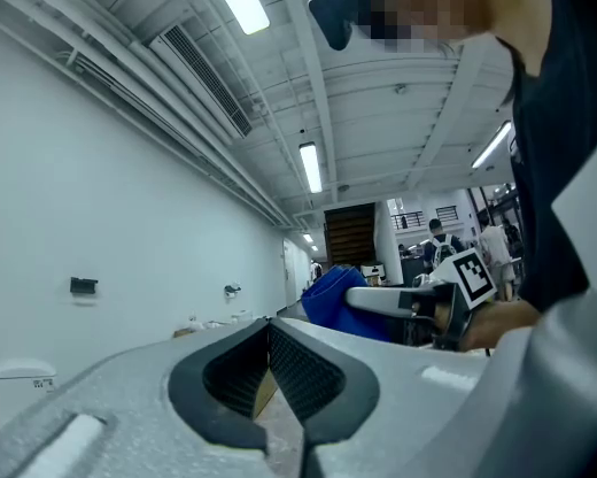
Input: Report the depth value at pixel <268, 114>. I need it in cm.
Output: ~172.5 cm
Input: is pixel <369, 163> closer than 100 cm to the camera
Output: no
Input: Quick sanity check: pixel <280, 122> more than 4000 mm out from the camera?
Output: no
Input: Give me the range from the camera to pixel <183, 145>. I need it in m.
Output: ~1.630 m
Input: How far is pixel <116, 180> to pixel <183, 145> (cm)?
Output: ~98.6 cm
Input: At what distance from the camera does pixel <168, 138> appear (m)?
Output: ~1.396 m
